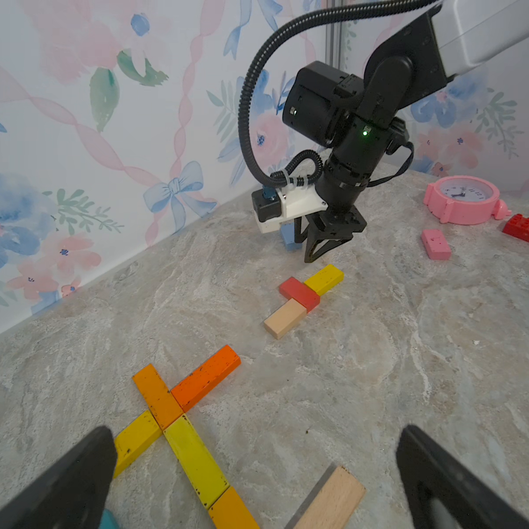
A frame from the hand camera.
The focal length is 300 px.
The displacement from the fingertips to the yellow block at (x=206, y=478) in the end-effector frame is 51 millimeters left, 217 millimeters down and 110 millimeters forward.
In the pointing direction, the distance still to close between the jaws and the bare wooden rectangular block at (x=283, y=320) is 280 millimeters.
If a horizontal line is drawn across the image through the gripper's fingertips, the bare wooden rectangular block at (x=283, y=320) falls above it.
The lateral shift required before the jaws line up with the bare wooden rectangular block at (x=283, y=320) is 35 millimeters right.
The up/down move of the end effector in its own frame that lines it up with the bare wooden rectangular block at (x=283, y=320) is 163 millimeters down.
